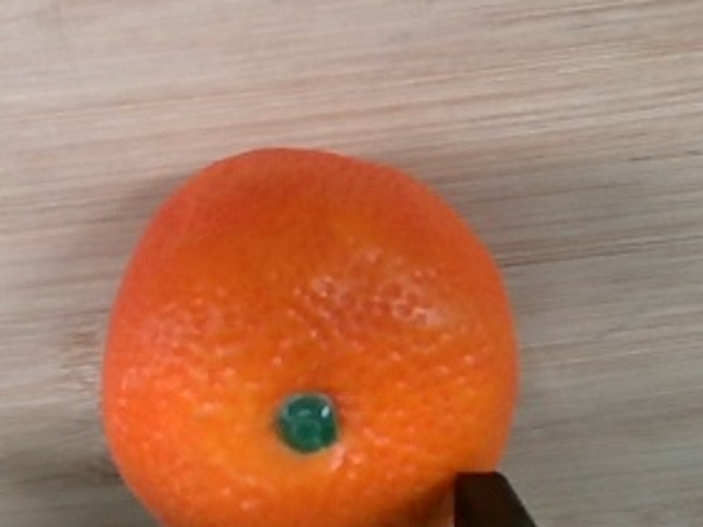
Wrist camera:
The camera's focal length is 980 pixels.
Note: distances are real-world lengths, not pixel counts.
Straight-line distance, the spot at (x=495, y=169) to the spot at (x=204, y=212): 0.07 m.
The camera's distance to the spot at (x=443, y=445) comes out to 0.15 m.
The spot at (x=204, y=212) appears at a camera distance of 0.15 m.
From the camera's viewpoint, the farther of the spot at (x=495, y=169) and the spot at (x=330, y=217) is the spot at (x=495, y=169).
The nearer to the camera, of the spot at (x=254, y=267) and the spot at (x=337, y=61), is the spot at (x=254, y=267).
Measured point to point, the spot at (x=443, y=445) and the spot at (x=337, y=61) are 0.07 m apart.
Taking depth into account, the spot at (x=254, y=267) and the spot at (x=623, y=196) are 0.09 m apart.
The range from the camera to the spot at (x=623, y=196) is 0.20 m.
